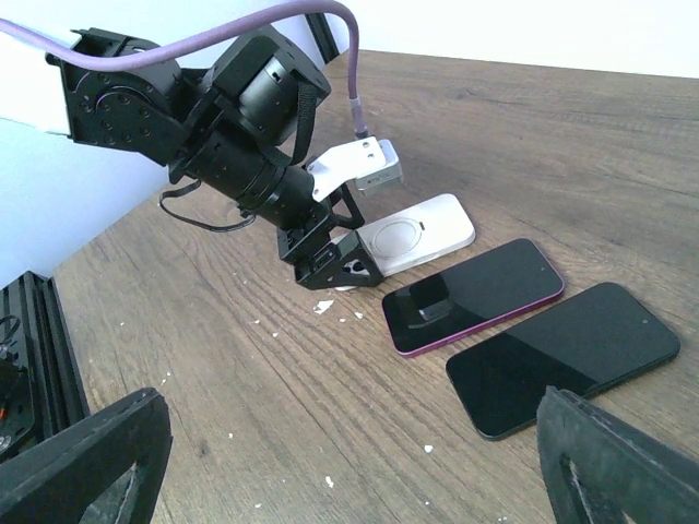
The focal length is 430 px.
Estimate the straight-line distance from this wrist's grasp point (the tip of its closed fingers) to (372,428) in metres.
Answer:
0.253

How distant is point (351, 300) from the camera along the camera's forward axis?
425 mm

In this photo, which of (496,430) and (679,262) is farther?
(679,262)

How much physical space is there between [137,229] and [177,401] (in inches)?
15.02

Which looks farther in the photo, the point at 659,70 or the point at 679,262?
the point at 659,70

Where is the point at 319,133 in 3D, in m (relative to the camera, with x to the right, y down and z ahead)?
(-0.045, -0.206, 0.685)

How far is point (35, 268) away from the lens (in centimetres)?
75.7

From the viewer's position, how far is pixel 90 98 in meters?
0.268

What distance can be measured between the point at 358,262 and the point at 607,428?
1.111ft

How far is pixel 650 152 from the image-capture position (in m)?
0.406

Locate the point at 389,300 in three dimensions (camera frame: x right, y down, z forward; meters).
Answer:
(0.039, 0.036, 0.396)

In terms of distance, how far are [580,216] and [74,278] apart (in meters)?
0.707

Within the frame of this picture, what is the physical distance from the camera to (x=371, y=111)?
0.666 meters

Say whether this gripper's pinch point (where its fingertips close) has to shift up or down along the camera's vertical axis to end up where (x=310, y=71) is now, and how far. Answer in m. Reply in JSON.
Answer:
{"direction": "up", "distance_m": 0.170}

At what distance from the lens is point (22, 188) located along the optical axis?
69.8cm

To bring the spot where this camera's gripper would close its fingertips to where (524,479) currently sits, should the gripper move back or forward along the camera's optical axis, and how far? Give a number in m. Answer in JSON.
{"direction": "forward", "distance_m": 0.174}

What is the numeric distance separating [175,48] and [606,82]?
0.495m

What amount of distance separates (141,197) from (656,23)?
822 millimetres

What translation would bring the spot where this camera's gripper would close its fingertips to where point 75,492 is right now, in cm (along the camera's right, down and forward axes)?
(-4.3, 0.1, -3.1)

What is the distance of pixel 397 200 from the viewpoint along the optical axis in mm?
501

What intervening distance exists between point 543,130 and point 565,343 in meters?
0.283

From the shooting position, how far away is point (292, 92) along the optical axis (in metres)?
0.296

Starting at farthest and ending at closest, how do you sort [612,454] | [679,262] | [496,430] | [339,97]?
[339,97], [679,262], [496,430], [612,454]

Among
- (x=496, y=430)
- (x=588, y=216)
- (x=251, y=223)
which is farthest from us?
(x=251, y=223)

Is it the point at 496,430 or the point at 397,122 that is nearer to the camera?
the point at 496,430

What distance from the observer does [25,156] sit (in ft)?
2.242

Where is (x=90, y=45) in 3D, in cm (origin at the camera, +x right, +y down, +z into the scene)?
(-17.0, -14.3, 27.8)
